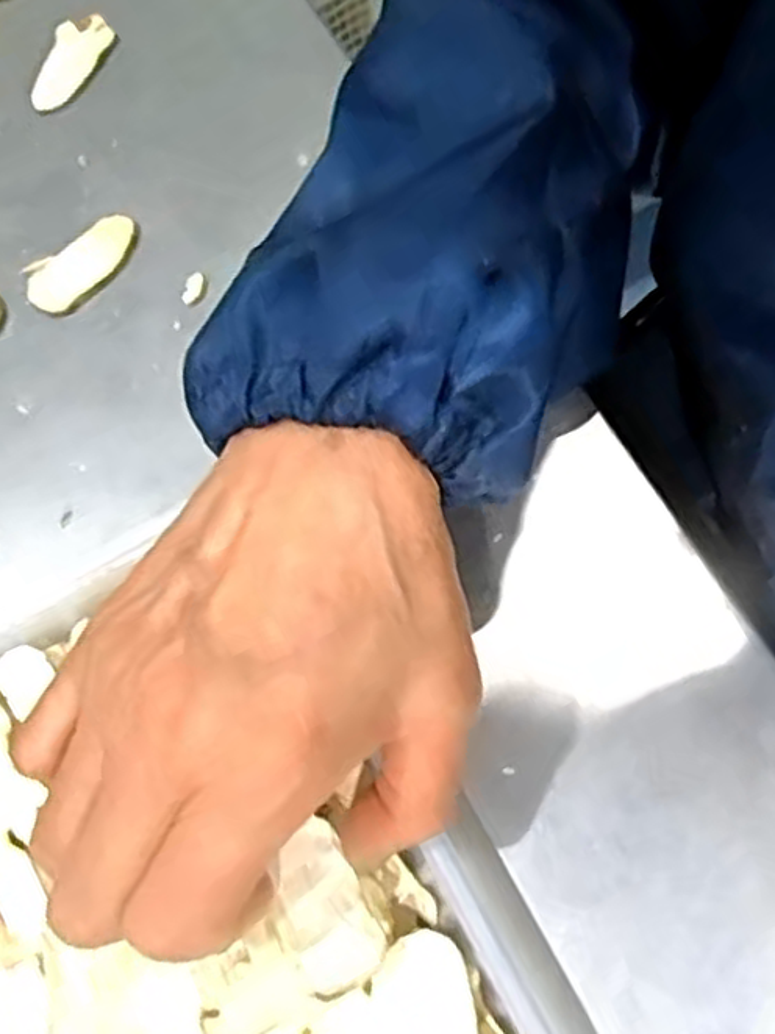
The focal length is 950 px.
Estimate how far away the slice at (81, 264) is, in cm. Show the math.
Opposite edges: (27, 300), (137, 226)
Actual span ~ 4.9 cm
Span in the image = sqrt((137 - 27)**2 + (300 - 226)**2) = 133 px
Depth = focal length * actual span / span in the image = 950 * 4.9 / 133 = 35.0 cm
